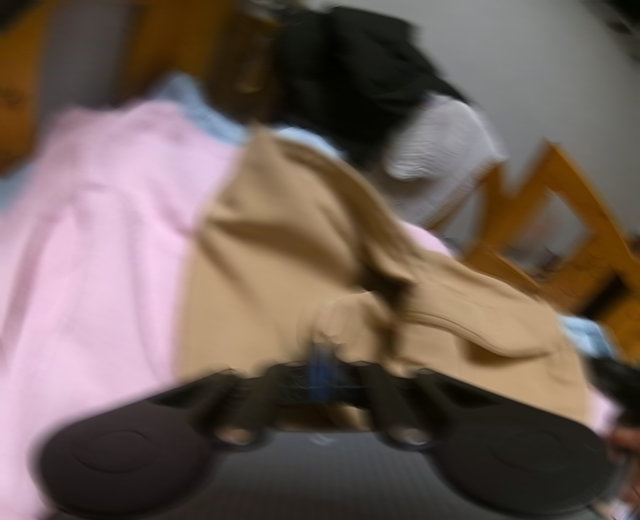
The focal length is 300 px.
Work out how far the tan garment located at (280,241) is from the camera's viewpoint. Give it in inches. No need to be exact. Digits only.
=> 7
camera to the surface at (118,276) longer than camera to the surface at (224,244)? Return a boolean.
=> false
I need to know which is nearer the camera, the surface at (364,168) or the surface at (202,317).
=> surface at (202,317)
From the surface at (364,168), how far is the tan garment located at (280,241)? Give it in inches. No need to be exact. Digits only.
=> 21
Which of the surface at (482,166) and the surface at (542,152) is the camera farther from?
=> surface at (482,166)
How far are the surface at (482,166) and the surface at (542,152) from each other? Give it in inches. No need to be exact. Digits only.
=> 17
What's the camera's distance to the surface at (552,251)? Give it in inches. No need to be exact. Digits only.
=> 77
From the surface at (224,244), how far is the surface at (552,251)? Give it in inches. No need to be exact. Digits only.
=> 105
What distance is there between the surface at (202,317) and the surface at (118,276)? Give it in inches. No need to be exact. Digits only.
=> 2
